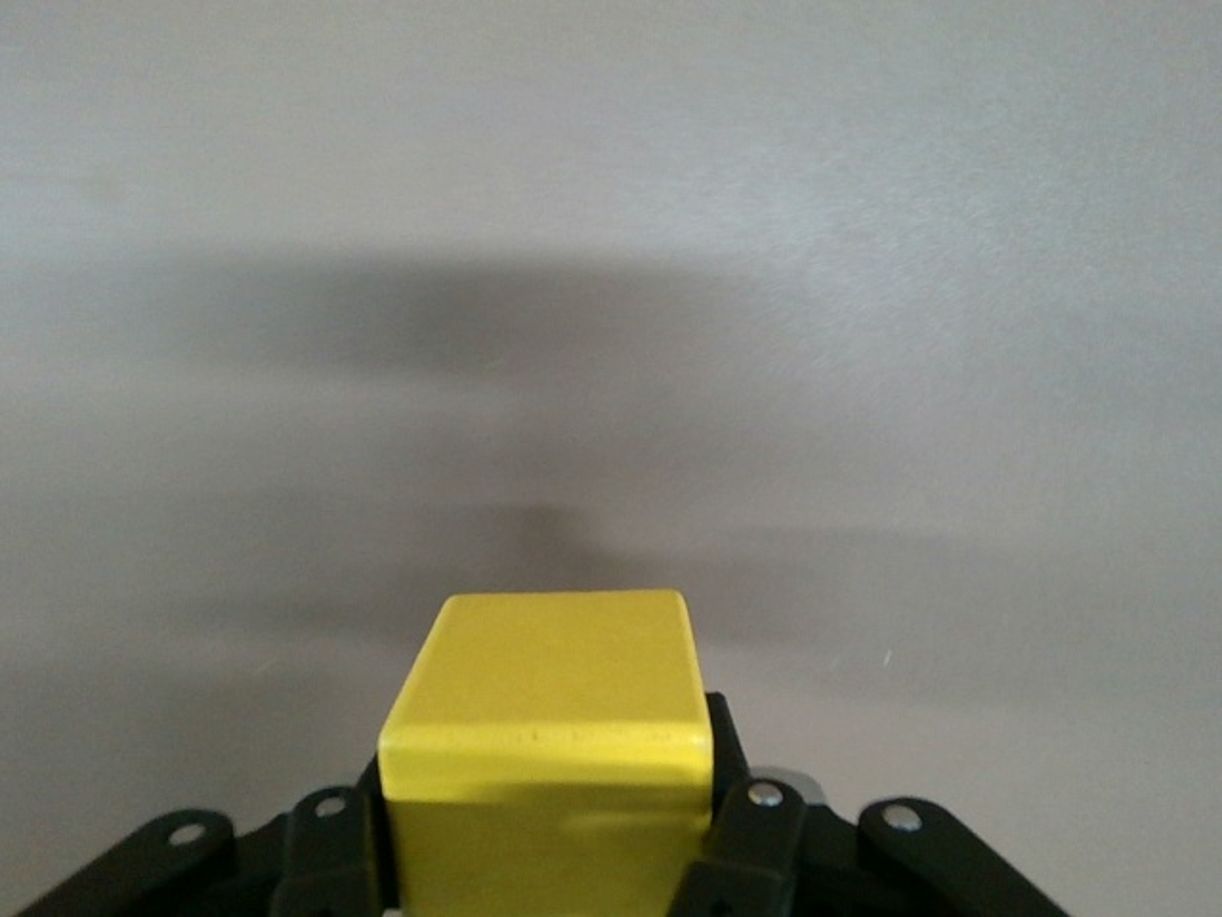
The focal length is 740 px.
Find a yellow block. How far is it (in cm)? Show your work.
Position in the image: (545, 744)
Edge pixels: (379, 753), (711, 753)
Apparent size = 711 - 379 = 332 px
Physical size ≈ 5.1 cm
Distance = focal length × physical size / apparent size = 740 × 5.1 / 332 = 11.4 cm
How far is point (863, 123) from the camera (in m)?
0.205
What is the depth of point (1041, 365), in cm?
21.7
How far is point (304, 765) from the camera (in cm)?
26.7
